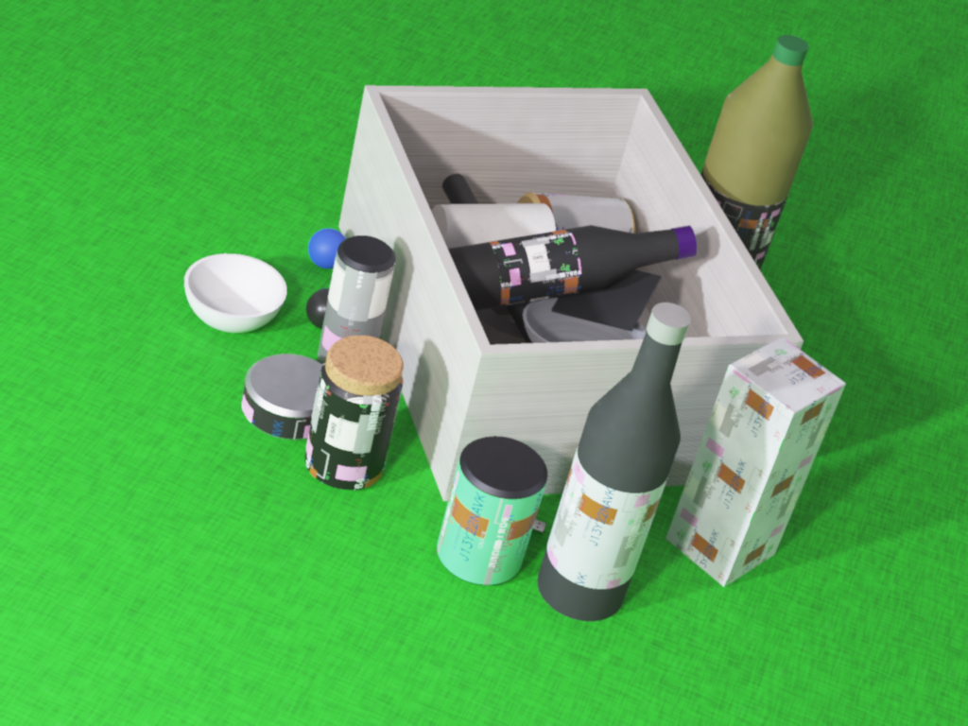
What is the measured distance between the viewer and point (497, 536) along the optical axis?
1.577 meters

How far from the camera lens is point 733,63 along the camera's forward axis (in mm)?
2397

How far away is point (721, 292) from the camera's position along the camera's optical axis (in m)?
1.805

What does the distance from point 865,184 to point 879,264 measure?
6.20 inches

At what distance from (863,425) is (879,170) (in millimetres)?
486

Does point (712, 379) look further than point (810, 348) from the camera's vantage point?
No

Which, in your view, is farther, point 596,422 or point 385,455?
point 385,455

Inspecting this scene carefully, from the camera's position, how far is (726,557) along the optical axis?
1.660m

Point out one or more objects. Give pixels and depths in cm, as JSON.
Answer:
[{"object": "bottle", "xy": [561, 262], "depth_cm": 173.7}]

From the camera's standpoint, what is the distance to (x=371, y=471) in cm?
166.3

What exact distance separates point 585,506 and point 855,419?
45.9cm

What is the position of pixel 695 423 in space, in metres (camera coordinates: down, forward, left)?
(0.054, 1.716, -0.188)

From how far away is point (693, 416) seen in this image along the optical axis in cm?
170.9

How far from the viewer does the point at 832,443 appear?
185.8 cm

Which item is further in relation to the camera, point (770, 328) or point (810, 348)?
point (810, 348)

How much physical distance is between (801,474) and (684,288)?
29.7 cm

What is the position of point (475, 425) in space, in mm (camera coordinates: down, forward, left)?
(53, 1637, 7)

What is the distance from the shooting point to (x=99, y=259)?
1.851 meters
